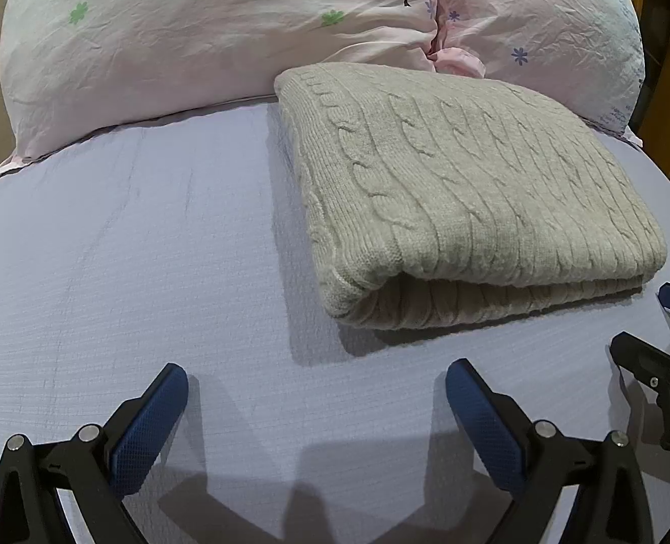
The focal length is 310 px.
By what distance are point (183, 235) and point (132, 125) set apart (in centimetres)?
19.1

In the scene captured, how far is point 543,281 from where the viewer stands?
0.115m

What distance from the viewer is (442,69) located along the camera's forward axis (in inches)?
11.41

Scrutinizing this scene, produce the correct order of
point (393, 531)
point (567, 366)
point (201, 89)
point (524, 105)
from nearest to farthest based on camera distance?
point (393, 531)
point (567, 366)
point (524, 105)
point (201, 89)

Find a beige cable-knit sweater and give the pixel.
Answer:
(461, 185)

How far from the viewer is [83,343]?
0.115 meters

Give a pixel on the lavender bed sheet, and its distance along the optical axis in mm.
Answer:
(117, 262), 145 mm

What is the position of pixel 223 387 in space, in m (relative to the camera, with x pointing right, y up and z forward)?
(-0.044, -0.047, 0.114)

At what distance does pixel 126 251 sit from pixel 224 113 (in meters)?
0.163

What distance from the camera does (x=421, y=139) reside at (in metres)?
0.128

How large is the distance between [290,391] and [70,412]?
0.107 m

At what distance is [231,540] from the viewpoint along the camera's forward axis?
7.7cm

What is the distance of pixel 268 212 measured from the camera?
0.170 m

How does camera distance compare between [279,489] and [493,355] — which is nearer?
[279,489]

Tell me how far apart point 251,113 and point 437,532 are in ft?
1.009

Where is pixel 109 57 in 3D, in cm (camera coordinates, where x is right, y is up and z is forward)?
(-20.3, 20.2, 17.8)

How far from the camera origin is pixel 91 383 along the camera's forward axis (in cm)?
10.4

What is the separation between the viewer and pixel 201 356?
12.0 cm

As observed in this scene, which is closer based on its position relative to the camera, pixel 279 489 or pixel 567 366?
pixel 279 489
